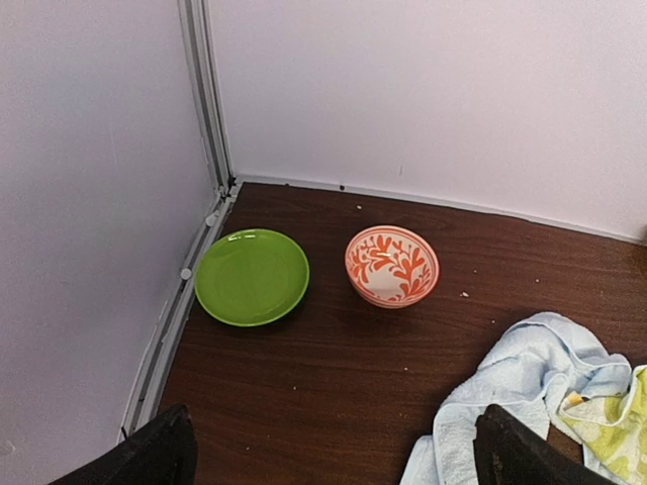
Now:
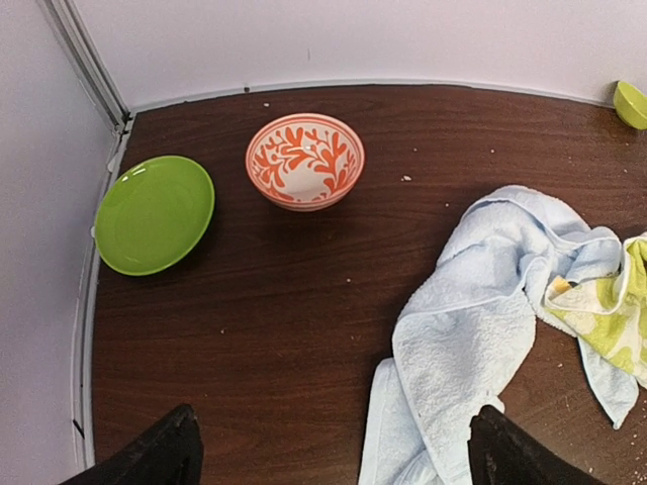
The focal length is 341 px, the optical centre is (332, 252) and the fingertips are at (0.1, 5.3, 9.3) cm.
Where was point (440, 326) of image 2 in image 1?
[471, 418]
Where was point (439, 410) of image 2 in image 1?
[462, 480]
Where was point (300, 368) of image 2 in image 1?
[354, 430]
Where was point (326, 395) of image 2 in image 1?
[370, 456]
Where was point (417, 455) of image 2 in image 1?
out of view
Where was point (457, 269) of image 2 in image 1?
[493, 374]
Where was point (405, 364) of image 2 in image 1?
[441, 441]
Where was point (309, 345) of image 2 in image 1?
[365, 414]
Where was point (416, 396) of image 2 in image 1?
[445, 467]
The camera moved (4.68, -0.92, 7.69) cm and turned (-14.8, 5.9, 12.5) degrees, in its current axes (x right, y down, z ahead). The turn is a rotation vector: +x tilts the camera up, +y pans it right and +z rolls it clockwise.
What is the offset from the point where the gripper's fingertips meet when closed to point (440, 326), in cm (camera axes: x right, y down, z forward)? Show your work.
Same point in image 1: (471, 418)
Lens distortion: too large to triangulate
Depth by eye ~ 28.4 cm
Right of the camera ~ 9.5 cm
Down from the camera ~ 6.5 cm
From the fingertips = (right, down, depth) - fingertips = (9.5, 6.5, 28.4) - (0.1, 5.3, 9.3) = (9.4, 1.2, 19.1) cm
Between the fingers? no
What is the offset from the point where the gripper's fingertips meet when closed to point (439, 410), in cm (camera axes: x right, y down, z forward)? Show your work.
Same point in image 1: (462, 480)
Lens distortion: too large to triangulate
Depth by eye ~ 23.8 cm
Right of the camera ~ 8.4 cm
Down from the camera ~ 12.3 cm
From the fingertips = (right, down, depth) - fingertips = (8.4, 12.3, 23.8) - (0.1, 5.3, 9.3) = (8.3, 7.0, 14.5) cm
Between the fingers? no
